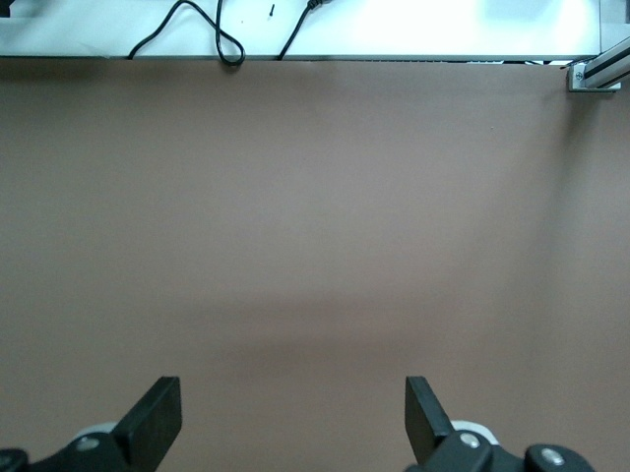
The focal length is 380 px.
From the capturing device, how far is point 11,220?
0.564 metres

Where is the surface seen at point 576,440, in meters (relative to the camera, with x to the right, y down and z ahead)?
(0.412, 0.319, 0.604)

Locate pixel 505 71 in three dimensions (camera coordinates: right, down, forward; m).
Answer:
(0.296, -0.267, 0.598)

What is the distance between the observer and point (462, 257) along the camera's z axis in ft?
1.952

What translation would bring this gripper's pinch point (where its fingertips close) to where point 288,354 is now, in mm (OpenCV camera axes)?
(-34, 112, 418)

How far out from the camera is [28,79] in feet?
1.853

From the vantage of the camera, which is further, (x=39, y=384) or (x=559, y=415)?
(x=559, y=415)

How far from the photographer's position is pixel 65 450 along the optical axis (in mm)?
103

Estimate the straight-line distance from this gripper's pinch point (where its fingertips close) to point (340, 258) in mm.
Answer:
425

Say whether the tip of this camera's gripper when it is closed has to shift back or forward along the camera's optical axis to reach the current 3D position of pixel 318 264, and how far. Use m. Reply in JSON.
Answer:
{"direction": "forward", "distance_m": 0.420}

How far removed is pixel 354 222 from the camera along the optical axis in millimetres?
587

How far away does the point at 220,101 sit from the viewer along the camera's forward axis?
0.577 metres

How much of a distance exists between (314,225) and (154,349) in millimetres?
307

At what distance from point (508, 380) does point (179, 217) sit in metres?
0.571

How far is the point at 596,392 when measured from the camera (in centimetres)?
60.6

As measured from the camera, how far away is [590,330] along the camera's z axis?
1.985 ft

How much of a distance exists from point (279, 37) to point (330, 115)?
14.4cm

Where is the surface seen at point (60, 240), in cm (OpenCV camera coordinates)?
(-38.6, 0.0, 56.7)

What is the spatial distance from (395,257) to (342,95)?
262 millimetres

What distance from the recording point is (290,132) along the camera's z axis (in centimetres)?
58.2

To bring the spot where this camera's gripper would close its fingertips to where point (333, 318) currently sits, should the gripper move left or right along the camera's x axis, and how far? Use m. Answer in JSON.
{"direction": "right", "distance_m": 0.034}

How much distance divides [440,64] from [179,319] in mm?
563

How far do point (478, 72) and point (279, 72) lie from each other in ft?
1.027
